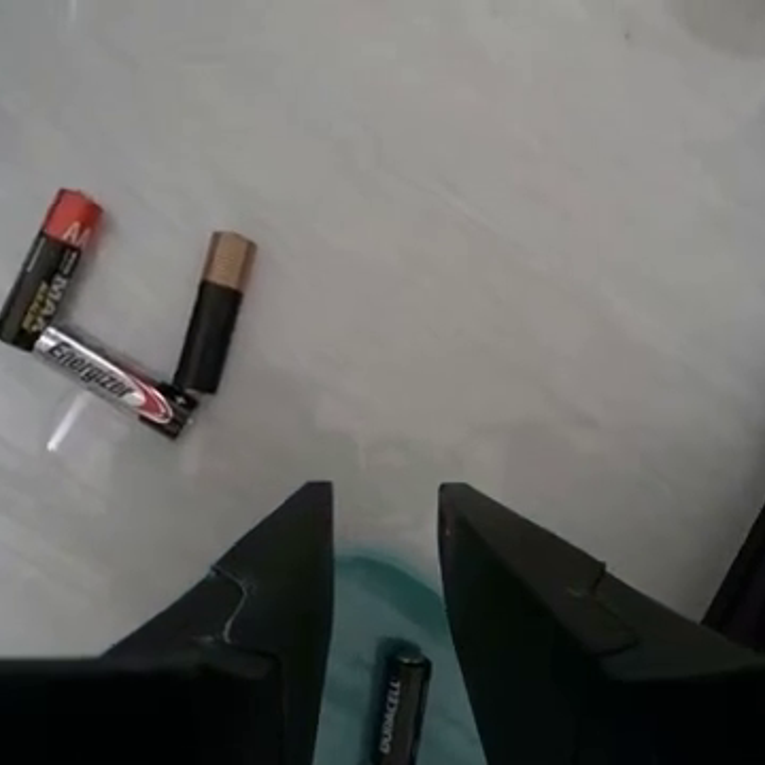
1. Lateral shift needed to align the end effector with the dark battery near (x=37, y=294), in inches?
Left by 3.8 inches
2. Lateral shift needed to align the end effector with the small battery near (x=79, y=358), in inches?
Left by 3.3 inches
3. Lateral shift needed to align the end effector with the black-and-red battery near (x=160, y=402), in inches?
Left by 2.3 inches
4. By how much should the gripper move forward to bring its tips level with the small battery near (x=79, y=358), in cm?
9.9 centimeters
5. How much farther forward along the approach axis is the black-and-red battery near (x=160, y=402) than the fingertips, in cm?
9.5 centimeters
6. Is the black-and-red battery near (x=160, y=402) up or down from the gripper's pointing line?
Down
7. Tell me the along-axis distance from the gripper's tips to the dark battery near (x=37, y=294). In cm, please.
10.3 centimeters
